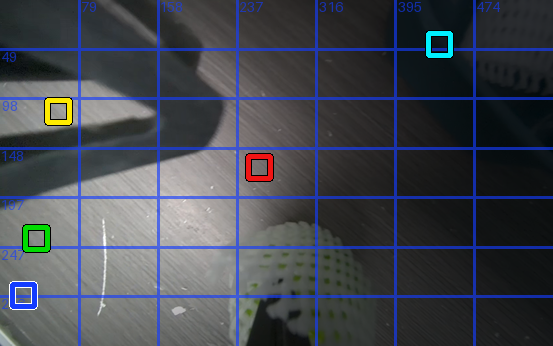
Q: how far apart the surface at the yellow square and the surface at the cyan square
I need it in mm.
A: 285
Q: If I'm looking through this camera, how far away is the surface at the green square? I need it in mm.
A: 205
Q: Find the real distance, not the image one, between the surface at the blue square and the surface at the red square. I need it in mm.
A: 243
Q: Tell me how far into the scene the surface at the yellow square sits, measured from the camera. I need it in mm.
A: 196
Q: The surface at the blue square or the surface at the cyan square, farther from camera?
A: surface at the blue square
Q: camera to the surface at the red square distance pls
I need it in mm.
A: 180
